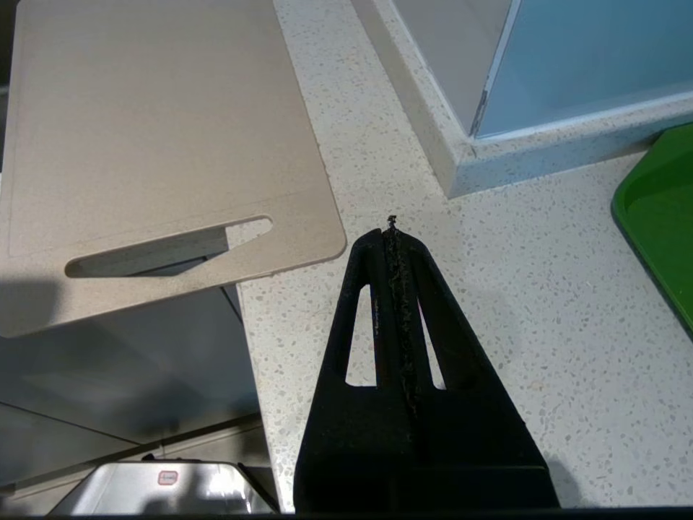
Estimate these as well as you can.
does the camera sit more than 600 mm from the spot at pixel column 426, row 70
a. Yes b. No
b.
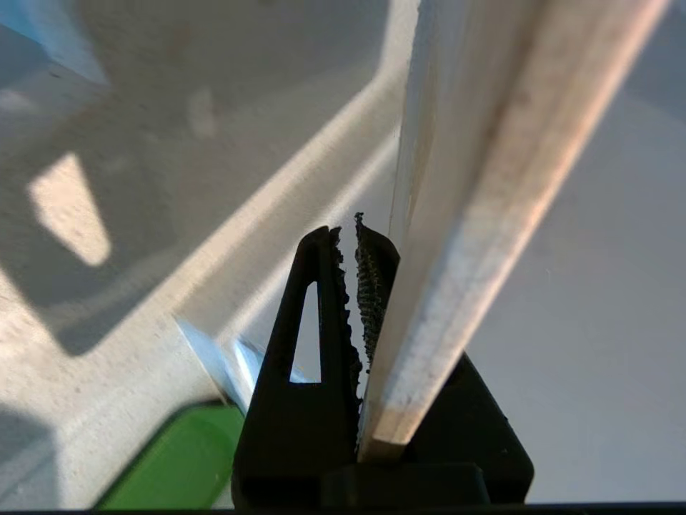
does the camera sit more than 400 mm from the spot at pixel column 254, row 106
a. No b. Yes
a.
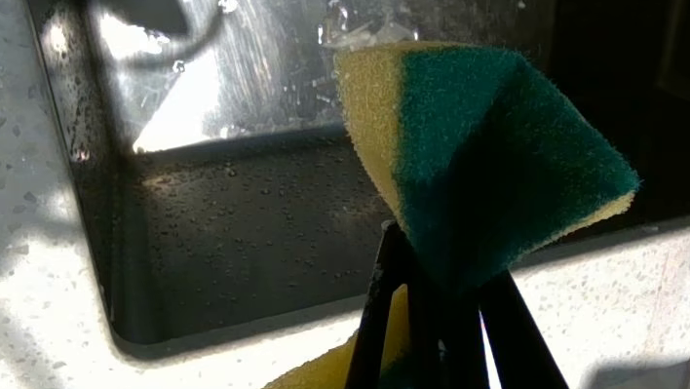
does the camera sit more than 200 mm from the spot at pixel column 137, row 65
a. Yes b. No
a.
